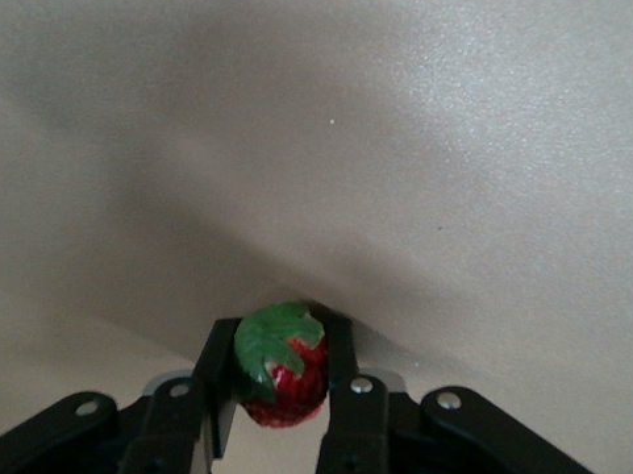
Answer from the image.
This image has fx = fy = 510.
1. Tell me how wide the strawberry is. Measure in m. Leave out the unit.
0.023
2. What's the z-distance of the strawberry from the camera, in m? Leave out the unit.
0.133
